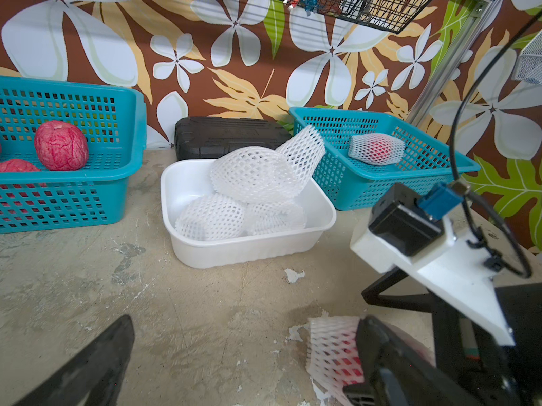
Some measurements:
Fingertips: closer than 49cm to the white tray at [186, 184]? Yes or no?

Yes

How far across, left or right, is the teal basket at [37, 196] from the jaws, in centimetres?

Left 22.7cm

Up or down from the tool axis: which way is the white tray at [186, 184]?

Down

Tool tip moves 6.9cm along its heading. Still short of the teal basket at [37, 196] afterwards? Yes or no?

Yes

